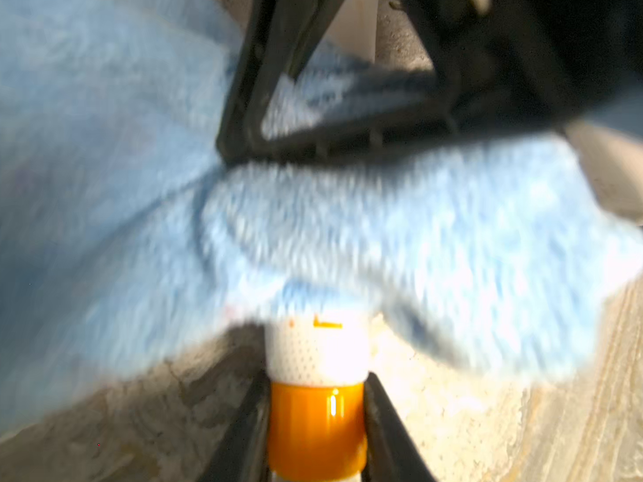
(1) Give the depth of the orange cap at pixel [317, 429] relative to the camera. I need it in centimeters.
Solution: 7.9 cm.
(2) Give the depth of the toothpaste tube at pixel [317, 352] relative to the camera. I need it in centimeters.
Solution: 8.3 cm.
(3) Give the depth of the spot at pixel [5, 457] relative to the camera. I need it in centimeters.
Solution: 8.7 cm.
(4) Give the depth of the spot at pixel [29, 239] relative to the camera. I need it in centimeters.
Solution: 7.5 cm.
